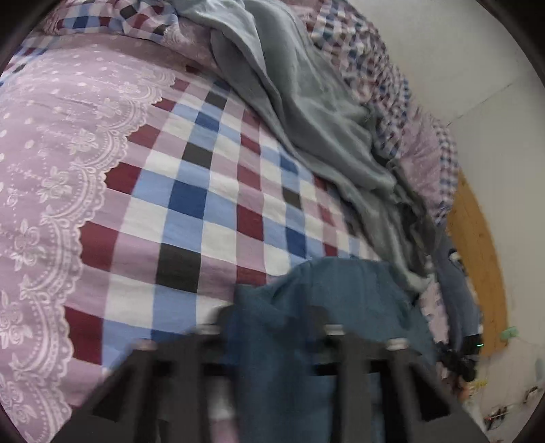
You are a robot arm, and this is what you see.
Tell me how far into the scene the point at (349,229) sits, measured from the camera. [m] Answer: It's roughly 0.250 m from the lens.
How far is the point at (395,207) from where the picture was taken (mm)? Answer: 306 mm.
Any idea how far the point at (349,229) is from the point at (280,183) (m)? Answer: Around 0.111 m.
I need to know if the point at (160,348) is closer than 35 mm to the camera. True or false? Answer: False.
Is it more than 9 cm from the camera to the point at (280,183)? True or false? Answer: True.
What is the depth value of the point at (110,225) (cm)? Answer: It's 9.1 cm away.
